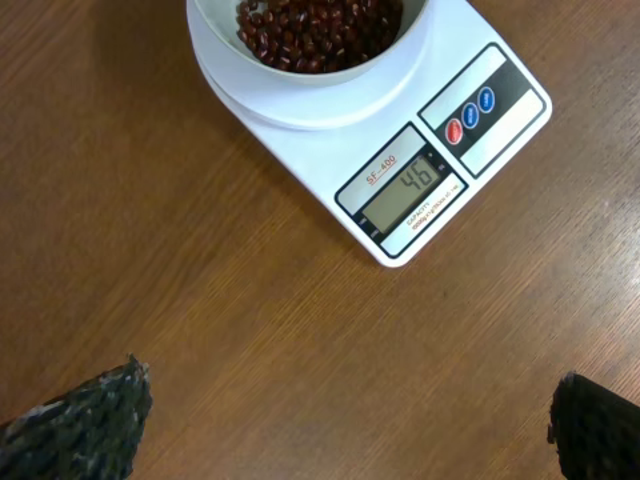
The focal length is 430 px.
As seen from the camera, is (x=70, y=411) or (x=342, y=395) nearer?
(x=70, y=411)

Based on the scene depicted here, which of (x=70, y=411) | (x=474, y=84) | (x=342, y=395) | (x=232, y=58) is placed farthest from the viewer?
(x=342, y=395)

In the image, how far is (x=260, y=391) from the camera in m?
0.287

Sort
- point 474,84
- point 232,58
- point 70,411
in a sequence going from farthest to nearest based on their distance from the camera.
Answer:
point 474,84
point 232,58
point 70,411

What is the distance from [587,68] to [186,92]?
273 millimetres

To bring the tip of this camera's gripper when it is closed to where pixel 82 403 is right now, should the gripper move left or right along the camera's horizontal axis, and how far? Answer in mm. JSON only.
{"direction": "left", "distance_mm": 48}

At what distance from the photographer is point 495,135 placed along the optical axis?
0.878ft

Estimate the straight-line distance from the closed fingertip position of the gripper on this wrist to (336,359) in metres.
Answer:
0.196

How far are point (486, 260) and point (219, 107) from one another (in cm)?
20.5

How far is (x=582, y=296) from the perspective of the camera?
0.279 metres

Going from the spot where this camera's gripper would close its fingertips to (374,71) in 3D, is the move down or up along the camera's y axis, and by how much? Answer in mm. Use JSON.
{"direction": "up", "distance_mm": 124}

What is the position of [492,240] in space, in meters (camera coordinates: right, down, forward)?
(0.117, 0.000, 0.283)

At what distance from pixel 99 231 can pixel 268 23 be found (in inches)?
6.70

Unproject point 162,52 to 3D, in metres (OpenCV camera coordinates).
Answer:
(-0.104, -0.124, 0.295)

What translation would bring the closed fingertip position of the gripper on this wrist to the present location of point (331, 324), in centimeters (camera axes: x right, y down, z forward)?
(0.1, 2.2, 19.1)

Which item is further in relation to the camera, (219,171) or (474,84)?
(219,171)

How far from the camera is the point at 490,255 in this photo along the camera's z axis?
0.283 meters

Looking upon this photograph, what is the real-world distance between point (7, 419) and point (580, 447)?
0.337 metres

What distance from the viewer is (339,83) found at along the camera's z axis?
8.83 inches

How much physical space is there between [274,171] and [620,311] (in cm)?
25.4

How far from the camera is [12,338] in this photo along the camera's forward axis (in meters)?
0.295

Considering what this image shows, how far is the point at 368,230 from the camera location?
0.882ft

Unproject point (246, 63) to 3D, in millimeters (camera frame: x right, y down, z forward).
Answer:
(-37, -89, 223)

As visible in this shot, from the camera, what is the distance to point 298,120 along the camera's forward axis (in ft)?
0.788

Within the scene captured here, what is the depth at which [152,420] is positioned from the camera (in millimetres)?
290

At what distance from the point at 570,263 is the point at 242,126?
239 millimetres

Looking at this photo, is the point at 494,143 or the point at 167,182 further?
the point at 167,182
